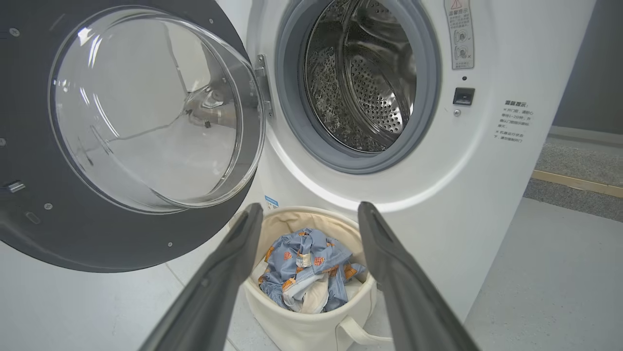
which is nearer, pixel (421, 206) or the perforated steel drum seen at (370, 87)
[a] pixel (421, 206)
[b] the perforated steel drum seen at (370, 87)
a
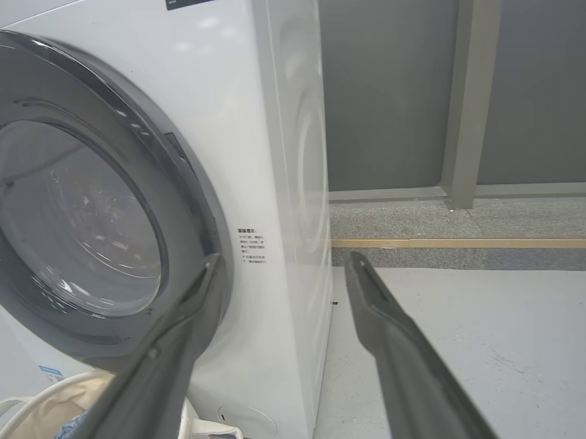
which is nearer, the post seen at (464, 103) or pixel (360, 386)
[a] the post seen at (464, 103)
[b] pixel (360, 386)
b
